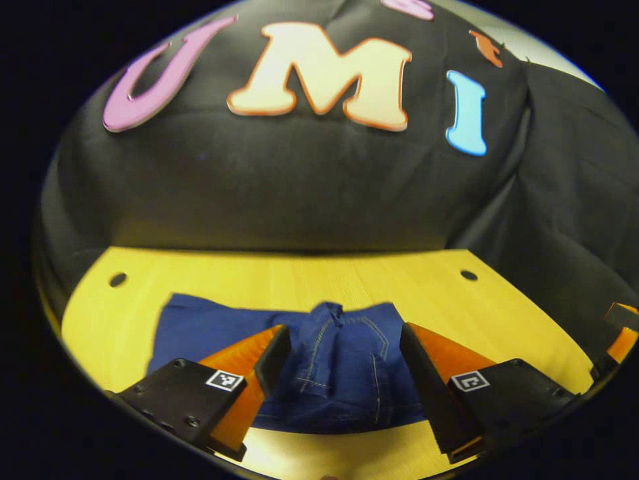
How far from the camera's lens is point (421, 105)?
0.314m

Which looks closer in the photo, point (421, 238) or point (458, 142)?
point (458, 142)

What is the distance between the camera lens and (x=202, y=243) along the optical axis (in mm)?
416

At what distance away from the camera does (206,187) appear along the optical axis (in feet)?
1.133

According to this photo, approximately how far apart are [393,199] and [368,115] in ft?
0.687

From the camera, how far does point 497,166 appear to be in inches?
16.19

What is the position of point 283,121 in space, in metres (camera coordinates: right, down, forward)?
(-0.068, -0.225, 0.305)

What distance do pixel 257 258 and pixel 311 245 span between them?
12.9 centimetres

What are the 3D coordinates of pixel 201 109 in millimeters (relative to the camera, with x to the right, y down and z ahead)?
(-214, -251, 258)

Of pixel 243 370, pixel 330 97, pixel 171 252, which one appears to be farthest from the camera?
pixel 171 252

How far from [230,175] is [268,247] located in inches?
7.55

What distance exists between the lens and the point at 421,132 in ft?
1.146

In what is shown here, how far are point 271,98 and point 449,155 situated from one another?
0.397 meters

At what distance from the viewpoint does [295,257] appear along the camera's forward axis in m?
0.485

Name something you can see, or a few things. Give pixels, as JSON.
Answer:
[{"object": "yellow wood table", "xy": [349, 273]}]

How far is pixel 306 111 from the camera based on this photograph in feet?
0.987

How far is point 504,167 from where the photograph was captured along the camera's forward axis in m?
0.414

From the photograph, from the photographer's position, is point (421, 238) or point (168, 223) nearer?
point (168, 223)
